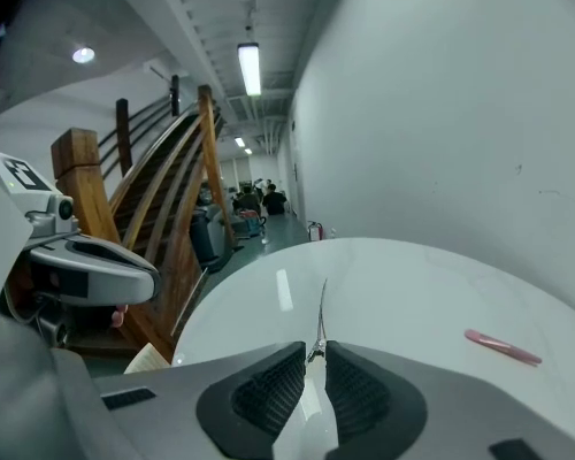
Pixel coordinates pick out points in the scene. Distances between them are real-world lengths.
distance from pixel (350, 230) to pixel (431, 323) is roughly 1.0 meters
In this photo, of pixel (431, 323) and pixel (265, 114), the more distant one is pixel (265, 114).
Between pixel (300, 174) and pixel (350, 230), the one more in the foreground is pixel (350, 230).
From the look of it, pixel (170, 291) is 1.2 meters from the camera.
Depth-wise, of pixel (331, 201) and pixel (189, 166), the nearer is pixel (331, 201).
